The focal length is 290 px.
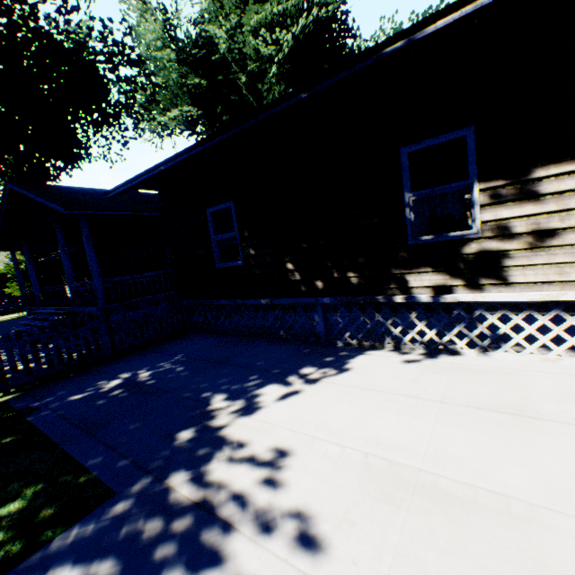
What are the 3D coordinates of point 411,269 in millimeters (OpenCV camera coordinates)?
(2169, -321, 5012)

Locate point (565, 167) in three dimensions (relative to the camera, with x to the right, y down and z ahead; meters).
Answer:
(3.59, -1.55, 3.71)

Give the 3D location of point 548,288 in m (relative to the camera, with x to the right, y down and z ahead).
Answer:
(3.65, 0.02, 4.02)

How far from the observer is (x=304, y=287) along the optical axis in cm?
638

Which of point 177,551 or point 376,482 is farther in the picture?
point 376,482

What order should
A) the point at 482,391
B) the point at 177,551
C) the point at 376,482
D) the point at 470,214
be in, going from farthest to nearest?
the point at 470,214, the point at 482,391, the point at 376,482, the point at 177,551

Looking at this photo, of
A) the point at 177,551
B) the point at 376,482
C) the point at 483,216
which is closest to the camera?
the point at 177,551

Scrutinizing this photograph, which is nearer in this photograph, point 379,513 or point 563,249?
point 379,513

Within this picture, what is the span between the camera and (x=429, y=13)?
16.0m

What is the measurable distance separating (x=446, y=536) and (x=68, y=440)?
4.59 metres

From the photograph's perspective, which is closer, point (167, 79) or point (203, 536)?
point (203, 536)

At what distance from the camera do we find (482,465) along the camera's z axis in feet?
8.50

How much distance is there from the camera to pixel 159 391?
16.9 ft

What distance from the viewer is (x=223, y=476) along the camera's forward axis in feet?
9.53

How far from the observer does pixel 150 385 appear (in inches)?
215

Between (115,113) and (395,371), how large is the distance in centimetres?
2159

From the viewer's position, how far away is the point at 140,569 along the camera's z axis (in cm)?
212

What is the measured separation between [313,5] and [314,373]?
3523 cm

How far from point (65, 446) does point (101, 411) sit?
2.73 ft

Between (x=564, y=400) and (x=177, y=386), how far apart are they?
18.3 ft

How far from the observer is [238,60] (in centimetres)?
3055

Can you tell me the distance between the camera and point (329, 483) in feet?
8.64

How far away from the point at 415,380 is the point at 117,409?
4.74 meters
